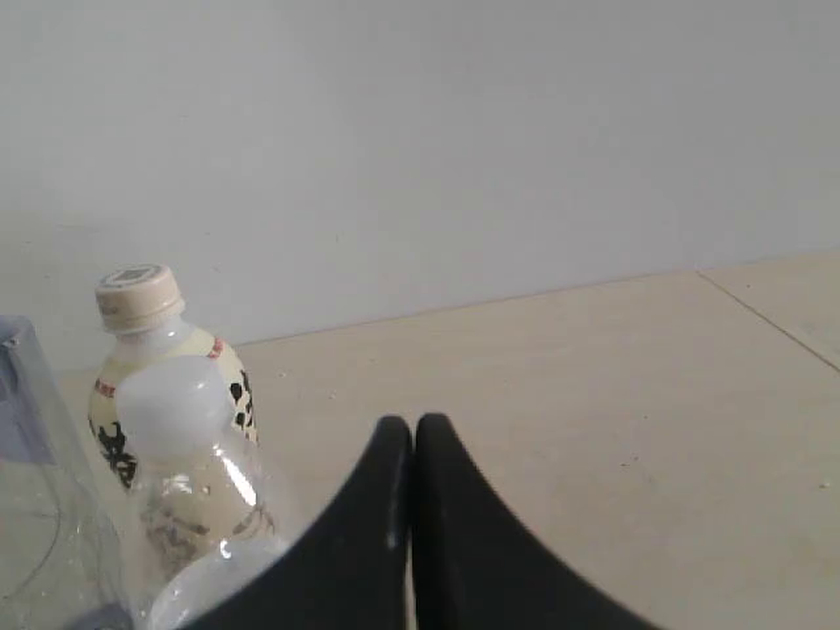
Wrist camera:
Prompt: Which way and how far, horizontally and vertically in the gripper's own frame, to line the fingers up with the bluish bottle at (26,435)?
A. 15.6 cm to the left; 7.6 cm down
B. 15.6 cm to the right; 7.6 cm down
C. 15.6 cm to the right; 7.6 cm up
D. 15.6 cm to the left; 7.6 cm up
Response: A

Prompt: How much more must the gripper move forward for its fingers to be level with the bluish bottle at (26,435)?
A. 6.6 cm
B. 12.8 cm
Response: B

